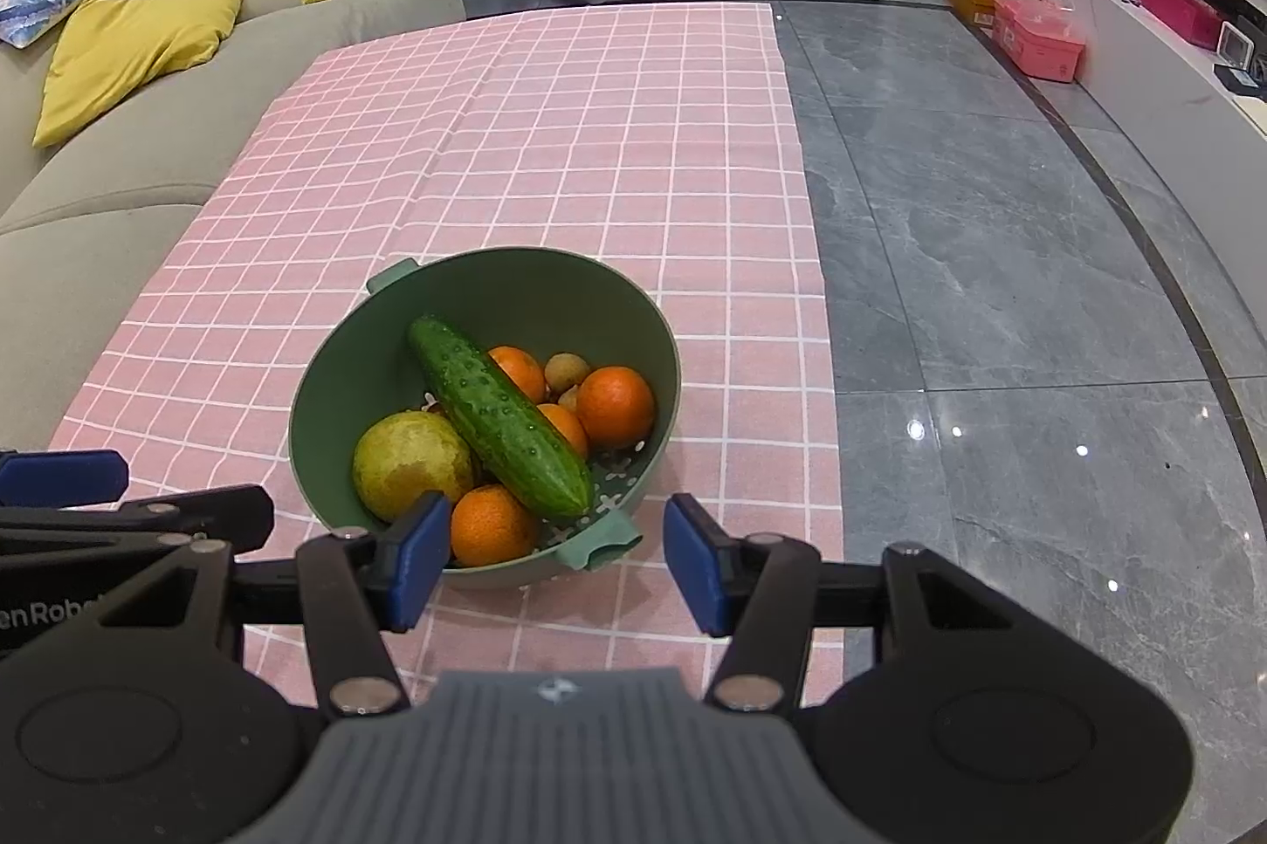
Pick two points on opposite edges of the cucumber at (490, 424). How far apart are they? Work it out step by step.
Physical size ≈ 3.6 cm
Endpoints: (469, 444), (523, 395)
Size in pixels = √((523 − 469)² + (444 − 395)²) = 73 px
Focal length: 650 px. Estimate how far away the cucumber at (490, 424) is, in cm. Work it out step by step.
Depth = focal length × physical size ÷ size in pixels = 650 × 3.6 ÷ 73 = 32.1 cm
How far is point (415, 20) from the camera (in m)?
1.25
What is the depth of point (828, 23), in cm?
163.1
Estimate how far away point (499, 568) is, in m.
0.24
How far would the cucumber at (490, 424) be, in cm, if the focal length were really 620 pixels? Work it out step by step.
Depth = focal length × physical size ÷ size in pixels = 620 × 3.6 ÷ 73 = 30.6 cm
